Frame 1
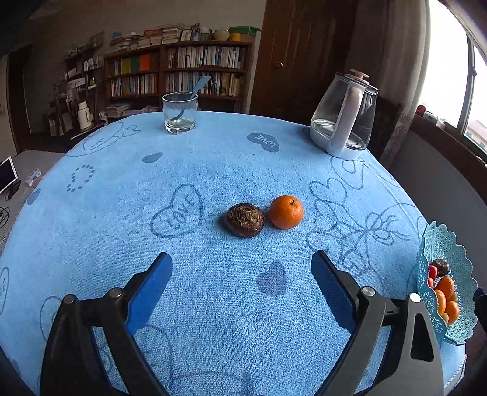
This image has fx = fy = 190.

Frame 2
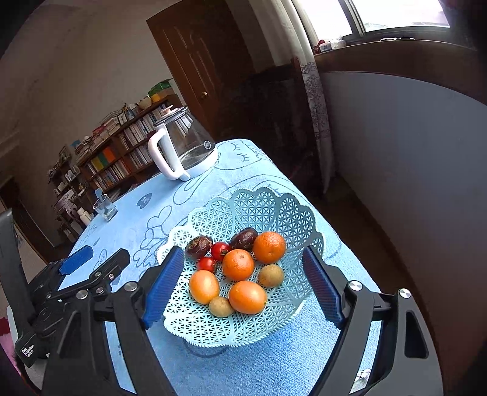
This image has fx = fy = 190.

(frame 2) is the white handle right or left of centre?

left

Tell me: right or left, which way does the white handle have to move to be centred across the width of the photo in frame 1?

left

